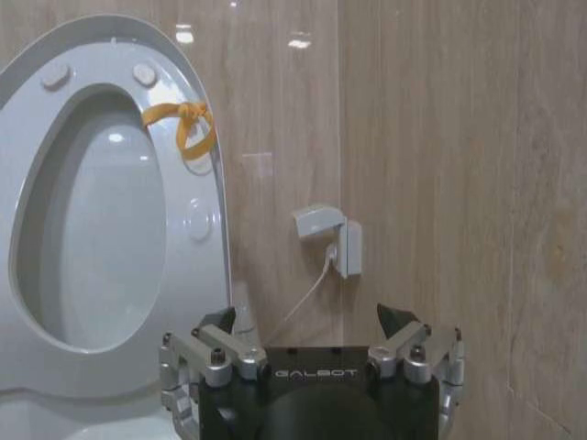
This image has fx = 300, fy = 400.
**In this picture, how far from the camera is point x=390, y=64?**
approximately 54.8cm

**Of point x=5, y=137 and point x=487, y=87, which lies nearer to the camera?**
point x=487, y=87

**Tell me the distance between point x=390, y=64 and point x=100, y=377.**
approximately 61.0cm

**Judging from the image, how far is point x=468, y=27 from point x=371, y=291?**
approximately 40.7cm

**What's the camera depth reading for point x=100, y=377?**
approximately 41.4cm

**Checking: how far is point x=371, y=291 from my camera right now?**
approximately 64.0cm

**closer to camera: point x=468, y=27 or point x=63, y=222?**
point x=468, y=27

**Judging from the image, how far is point x=487, y=87 from point x=5, y=137?**
approximately 64.4cm

